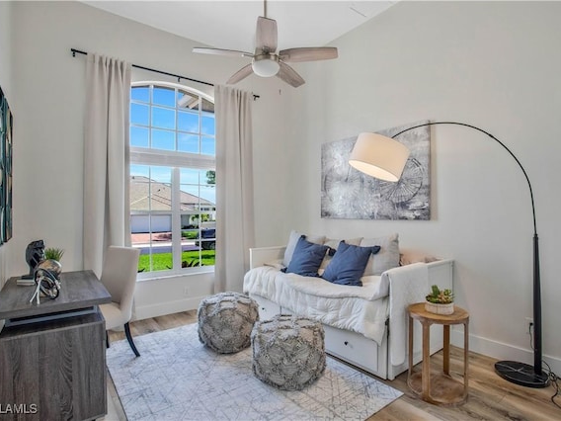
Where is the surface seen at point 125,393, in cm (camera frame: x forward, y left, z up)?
(223, 106, -125)

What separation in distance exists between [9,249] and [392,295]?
11.0ft

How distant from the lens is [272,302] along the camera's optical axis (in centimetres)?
342

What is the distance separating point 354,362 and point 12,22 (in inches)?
171

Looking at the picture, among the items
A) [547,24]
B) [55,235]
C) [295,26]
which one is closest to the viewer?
[547,24]

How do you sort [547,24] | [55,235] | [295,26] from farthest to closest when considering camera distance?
[295,26] → [55,235] → [547,24]

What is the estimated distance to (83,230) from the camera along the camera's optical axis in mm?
3422

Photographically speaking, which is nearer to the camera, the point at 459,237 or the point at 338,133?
the point at 459,237

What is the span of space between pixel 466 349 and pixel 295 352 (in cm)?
114

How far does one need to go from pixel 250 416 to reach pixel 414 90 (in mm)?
3274

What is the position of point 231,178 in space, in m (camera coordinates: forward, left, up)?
(4.39, 0.66, 0.44)

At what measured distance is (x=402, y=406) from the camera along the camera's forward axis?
6.71 ft

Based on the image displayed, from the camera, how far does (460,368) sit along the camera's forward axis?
256 cm

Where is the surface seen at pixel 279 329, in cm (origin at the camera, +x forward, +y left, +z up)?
(232, 1, -85)

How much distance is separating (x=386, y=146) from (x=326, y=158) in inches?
64.6

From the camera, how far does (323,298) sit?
2.76 metres

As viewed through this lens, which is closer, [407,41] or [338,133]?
[407,41]

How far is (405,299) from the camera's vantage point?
2.42 metres

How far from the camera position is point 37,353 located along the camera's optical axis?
5.71 ft

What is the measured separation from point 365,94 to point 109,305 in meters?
3.48

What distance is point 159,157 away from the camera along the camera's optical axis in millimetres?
4028

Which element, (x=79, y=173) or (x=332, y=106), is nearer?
(x=79, y=173)

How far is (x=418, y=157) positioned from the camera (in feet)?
10.8
